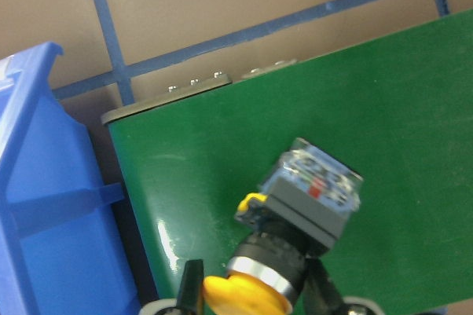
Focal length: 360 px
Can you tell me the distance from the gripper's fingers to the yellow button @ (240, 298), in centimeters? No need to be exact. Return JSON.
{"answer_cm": 3}
